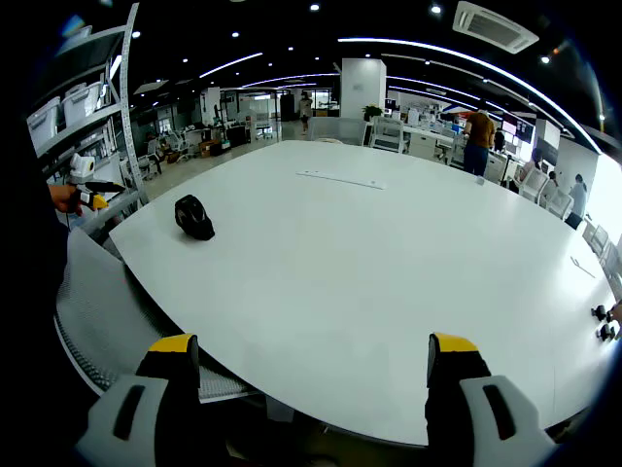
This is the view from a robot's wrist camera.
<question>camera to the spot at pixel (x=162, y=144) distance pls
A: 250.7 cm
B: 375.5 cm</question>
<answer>B: 375.5 cm</answer>
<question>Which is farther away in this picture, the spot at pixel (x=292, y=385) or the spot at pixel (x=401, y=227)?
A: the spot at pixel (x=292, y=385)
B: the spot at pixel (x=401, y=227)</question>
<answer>B: the spot at pixel (x=401, y=227)</answer>
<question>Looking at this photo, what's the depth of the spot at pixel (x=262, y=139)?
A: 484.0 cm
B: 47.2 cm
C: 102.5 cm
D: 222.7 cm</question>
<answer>A: 484.0 cm</answer>
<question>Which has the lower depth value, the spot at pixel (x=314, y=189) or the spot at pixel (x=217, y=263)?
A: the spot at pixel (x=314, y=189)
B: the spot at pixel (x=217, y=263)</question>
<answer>B: the spot at pixel (x=217, y=263)</answer>
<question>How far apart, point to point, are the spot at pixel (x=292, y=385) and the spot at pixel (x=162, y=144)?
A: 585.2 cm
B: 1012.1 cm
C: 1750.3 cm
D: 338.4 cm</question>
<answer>A: 585.2 cm</answer>
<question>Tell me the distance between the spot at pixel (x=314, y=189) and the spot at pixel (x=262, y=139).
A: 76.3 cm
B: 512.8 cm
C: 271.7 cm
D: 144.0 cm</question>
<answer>B: 512.8 cm</answer>
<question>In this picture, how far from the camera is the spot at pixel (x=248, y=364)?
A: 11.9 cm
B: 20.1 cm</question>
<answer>B: 20.1 cm</answer>
